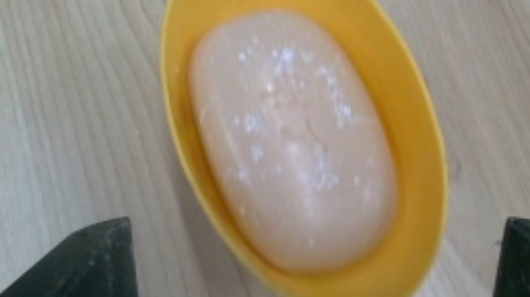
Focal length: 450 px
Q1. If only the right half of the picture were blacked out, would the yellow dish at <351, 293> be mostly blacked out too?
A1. yes

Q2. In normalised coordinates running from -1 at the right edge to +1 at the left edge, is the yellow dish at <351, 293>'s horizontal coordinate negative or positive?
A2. negative

